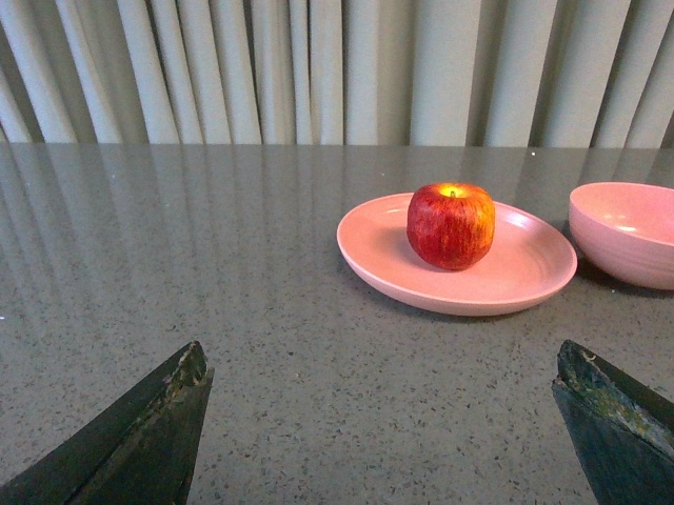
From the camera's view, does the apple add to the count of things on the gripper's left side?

no

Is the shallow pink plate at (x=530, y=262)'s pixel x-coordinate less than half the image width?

no

